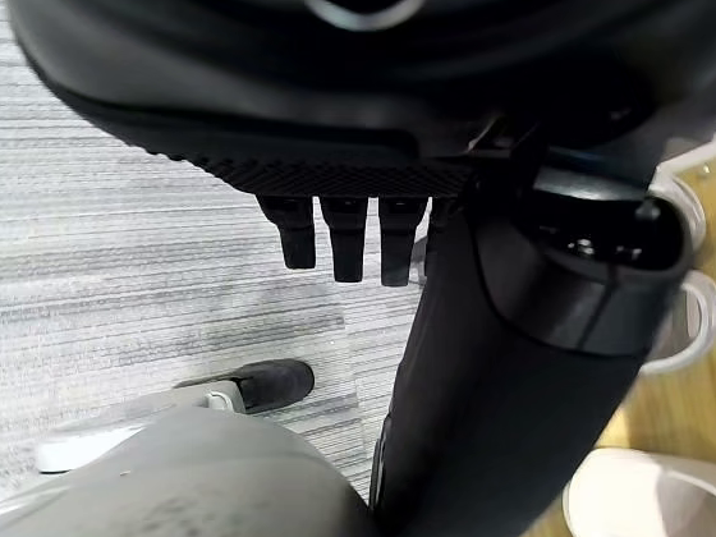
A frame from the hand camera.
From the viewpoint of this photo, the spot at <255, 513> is 3.0 inches away.
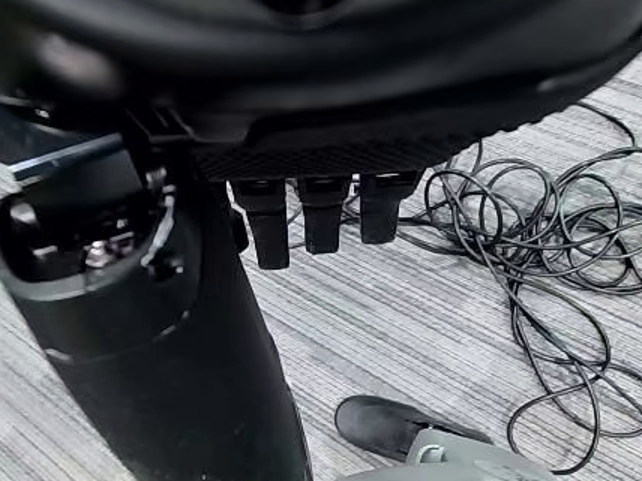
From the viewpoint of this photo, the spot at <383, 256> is 25.5 inches away.
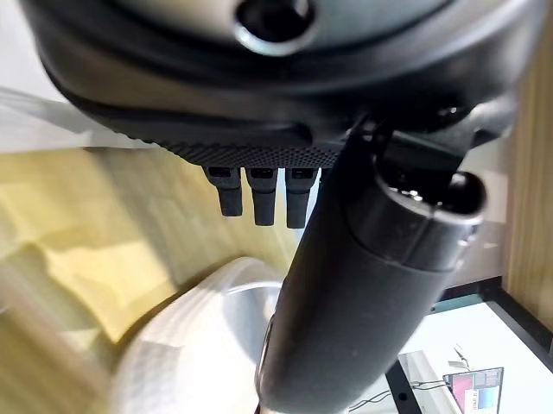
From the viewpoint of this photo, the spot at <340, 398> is 3.4 inches away.
